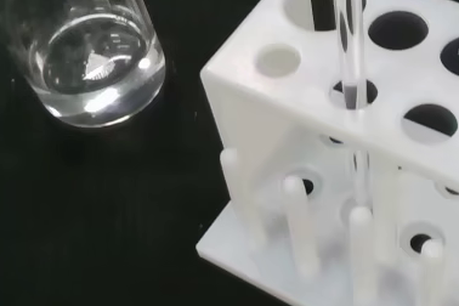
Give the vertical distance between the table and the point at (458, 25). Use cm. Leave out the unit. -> 8.7
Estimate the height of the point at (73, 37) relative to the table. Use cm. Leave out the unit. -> 5.4
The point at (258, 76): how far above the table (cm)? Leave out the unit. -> 8.8
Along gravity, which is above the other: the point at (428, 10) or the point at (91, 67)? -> point at (428, 10)
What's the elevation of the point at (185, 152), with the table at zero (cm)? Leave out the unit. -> 0.0
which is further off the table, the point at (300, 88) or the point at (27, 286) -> point at (300, 88)
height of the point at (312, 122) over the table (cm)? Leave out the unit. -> 8.6
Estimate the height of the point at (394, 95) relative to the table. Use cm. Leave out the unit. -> 8.8
